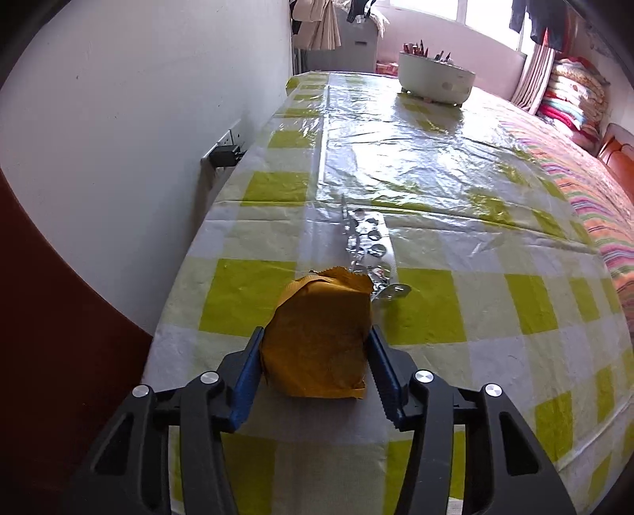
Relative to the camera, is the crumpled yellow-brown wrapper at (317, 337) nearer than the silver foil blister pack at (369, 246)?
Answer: yep
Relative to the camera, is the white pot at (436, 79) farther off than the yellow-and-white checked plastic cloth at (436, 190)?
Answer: yep
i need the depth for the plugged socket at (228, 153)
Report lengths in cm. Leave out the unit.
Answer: 48.1
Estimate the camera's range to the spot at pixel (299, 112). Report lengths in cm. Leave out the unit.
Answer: 34.0
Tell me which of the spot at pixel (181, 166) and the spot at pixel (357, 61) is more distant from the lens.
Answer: spot at pixel (357, 61)
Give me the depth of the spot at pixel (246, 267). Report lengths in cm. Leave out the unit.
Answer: 15.9
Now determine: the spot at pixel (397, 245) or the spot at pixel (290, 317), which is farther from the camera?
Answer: spot at pixel (397, 245)
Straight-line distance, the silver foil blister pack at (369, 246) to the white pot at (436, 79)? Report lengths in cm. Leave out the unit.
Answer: 53.1
